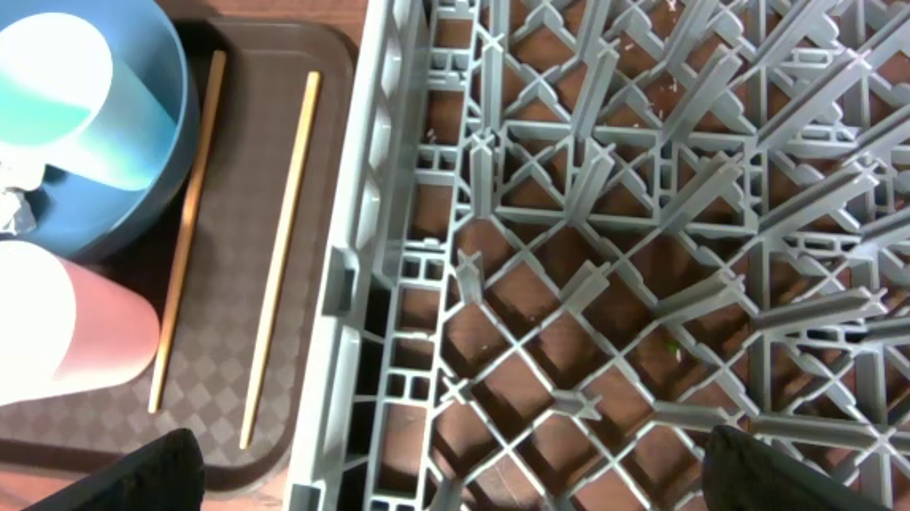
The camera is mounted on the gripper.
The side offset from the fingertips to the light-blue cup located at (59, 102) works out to 22.0cm to the left.
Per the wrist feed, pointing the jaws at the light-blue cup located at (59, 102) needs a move up.
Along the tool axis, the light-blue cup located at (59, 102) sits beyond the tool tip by 23.4cm.
